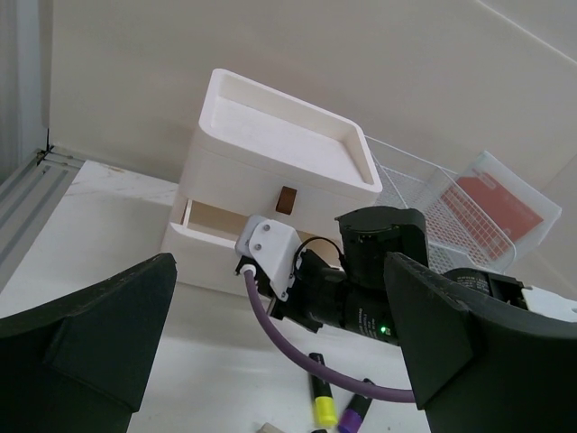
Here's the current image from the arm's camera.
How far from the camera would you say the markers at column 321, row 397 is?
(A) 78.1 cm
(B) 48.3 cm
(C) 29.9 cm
(B)
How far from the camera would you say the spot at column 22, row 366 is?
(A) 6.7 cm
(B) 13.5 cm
(A)
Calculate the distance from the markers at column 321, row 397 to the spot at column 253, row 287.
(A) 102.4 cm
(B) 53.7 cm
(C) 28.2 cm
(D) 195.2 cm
(C)
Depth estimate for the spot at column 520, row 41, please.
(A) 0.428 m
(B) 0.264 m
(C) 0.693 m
(C)
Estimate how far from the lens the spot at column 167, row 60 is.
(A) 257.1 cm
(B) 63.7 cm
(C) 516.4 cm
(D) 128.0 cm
(B)
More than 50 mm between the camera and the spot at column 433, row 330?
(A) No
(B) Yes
(B)
